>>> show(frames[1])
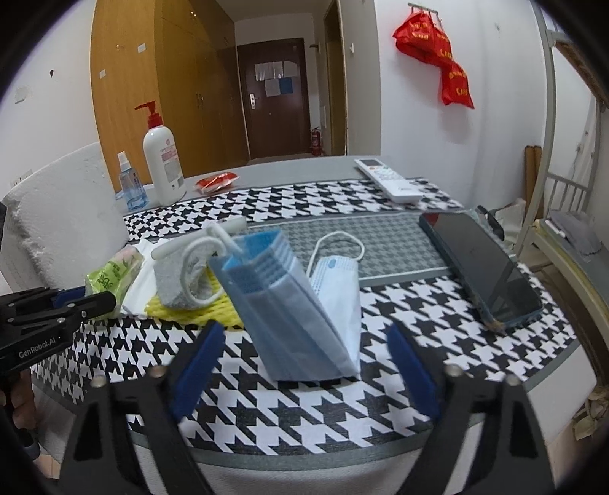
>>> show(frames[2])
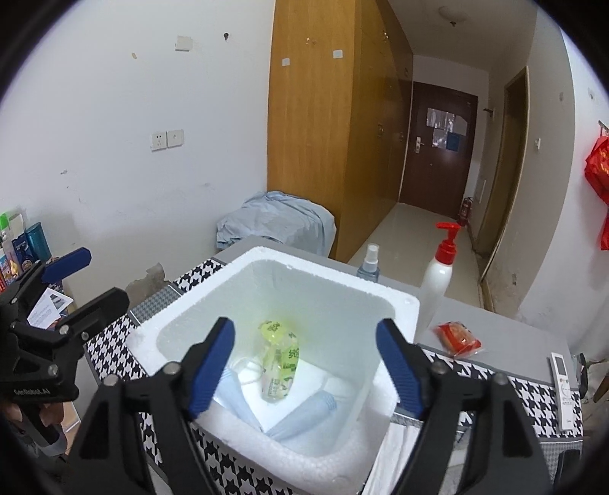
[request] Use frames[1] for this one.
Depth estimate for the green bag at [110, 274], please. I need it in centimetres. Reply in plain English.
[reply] Maybe 15 centimeters.
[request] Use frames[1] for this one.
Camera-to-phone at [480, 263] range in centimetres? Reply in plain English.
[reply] It's 17 centimeters away.
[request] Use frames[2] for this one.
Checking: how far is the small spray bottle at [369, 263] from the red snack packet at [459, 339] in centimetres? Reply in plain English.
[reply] About 20 centimeters.
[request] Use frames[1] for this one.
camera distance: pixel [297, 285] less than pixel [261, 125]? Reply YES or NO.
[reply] YES.
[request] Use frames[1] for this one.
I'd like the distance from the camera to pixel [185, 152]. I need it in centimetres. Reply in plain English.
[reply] It's roughly 138 centimeters from the lens.
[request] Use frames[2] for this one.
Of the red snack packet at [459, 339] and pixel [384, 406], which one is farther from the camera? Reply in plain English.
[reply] The red snack packet at [459, 339] is deeper.
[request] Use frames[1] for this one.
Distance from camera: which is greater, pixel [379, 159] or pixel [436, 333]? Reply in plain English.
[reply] I'd go with pixel [379, 159].
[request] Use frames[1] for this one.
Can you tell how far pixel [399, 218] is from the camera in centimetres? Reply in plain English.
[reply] It's 26 centimeters away.
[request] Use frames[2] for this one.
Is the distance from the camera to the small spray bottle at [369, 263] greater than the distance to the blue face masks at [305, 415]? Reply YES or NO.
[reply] YES.
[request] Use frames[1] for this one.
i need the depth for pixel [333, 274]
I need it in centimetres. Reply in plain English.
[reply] The camera is 16 centimeters from pixel [333, 274].
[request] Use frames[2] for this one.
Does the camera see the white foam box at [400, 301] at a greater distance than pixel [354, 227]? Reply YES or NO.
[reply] NO.
